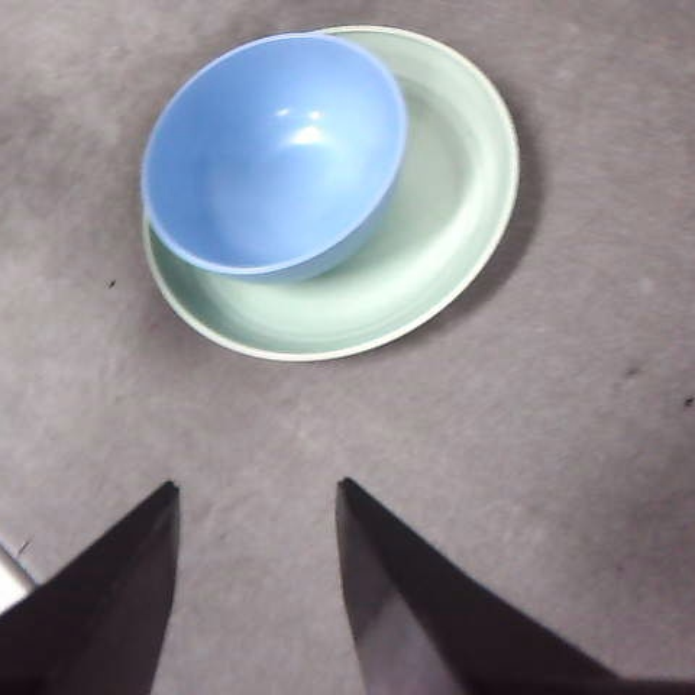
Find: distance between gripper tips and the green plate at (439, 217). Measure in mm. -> The fingertips are 251 millimetres from the green plate at (439, 217).
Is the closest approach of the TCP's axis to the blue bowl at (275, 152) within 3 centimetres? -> No
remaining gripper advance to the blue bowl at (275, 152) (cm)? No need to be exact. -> Roughly 29 centimetres ahead of the tips.
